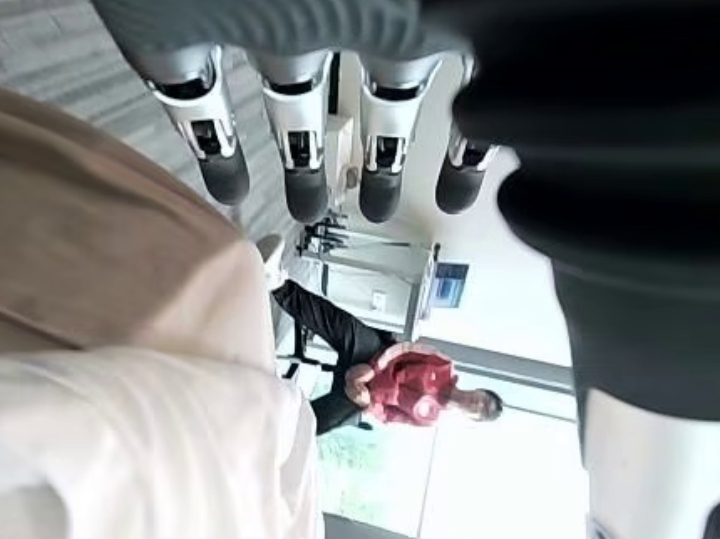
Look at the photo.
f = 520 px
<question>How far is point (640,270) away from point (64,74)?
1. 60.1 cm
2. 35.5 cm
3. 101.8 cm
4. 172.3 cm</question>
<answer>3. 101.8 cm</answer>
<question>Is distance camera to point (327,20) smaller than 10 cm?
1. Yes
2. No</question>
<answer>1. Yes</answer>
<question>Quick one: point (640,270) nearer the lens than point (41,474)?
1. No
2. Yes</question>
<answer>2. Yes</answer>
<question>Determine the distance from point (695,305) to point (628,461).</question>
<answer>2.8 cm.</answer>
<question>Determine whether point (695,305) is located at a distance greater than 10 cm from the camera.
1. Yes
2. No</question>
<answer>2. No</answer>
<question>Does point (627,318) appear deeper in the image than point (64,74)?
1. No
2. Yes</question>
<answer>1. No</answer>
